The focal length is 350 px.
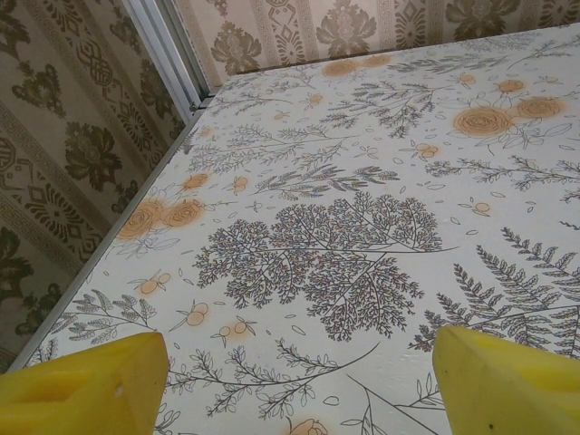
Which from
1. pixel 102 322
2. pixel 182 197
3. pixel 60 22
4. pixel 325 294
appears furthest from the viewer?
pixel 60 22

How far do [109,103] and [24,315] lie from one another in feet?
0.73

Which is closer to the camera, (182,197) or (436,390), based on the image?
(436,390)

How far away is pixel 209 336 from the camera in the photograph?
0.20 m

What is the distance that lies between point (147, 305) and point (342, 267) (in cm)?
12.5

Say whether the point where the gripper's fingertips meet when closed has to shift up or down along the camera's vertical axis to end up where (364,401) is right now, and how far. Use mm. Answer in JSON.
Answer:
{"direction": "down", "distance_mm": 46}

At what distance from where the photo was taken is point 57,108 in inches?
12.64

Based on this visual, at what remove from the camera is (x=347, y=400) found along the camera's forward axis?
6.14 inches

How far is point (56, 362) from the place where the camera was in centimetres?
7.5

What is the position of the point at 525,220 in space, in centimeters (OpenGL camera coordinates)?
(13.1, -0.1, -19.8)

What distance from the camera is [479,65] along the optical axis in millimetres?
327

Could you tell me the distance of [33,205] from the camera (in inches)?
11.81

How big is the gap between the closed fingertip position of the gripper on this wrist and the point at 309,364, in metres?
0.09

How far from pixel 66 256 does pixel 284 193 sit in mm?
220

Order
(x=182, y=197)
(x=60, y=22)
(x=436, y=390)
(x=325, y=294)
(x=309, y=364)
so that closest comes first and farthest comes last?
(x=436, y=390)
(x=309, y=364)
(x=325, y=294)
(x=182, y=197)
(x=60, y=22)

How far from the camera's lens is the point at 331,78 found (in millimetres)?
383

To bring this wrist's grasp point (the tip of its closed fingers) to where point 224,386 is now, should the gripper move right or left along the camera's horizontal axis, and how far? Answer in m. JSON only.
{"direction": "left", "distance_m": 0.036}

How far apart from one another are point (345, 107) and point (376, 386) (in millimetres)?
252

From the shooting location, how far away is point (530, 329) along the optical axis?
0.16 m

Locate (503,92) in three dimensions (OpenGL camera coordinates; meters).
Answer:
(0.174, 0.103, -0.288)

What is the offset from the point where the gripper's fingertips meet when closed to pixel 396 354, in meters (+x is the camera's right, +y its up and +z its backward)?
(0.047, -0.030, -0.071)

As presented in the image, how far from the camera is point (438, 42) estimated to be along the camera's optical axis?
39.4cm

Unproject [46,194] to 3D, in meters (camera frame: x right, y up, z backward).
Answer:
(-0.219, 0.021, -0.311)

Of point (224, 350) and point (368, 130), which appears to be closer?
point (224, 350)

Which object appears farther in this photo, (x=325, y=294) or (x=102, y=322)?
(x=102, y=322)

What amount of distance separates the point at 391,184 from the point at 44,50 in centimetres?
32.3

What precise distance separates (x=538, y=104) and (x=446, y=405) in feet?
0.88
